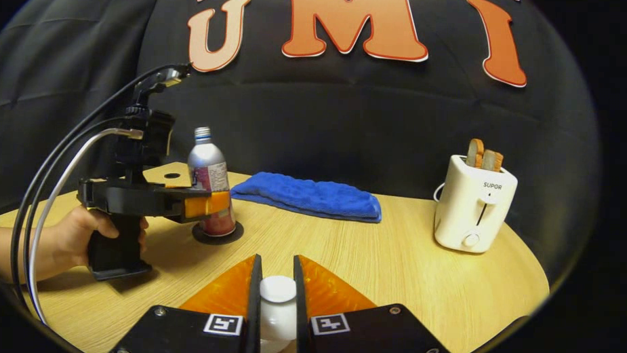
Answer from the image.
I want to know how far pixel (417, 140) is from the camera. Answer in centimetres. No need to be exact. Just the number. 50
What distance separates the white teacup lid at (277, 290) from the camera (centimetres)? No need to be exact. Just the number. 11
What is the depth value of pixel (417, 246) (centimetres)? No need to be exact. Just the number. 36
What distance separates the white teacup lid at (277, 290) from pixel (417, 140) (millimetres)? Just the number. 516
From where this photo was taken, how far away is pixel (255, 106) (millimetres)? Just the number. 595
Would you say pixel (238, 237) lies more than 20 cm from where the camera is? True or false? true
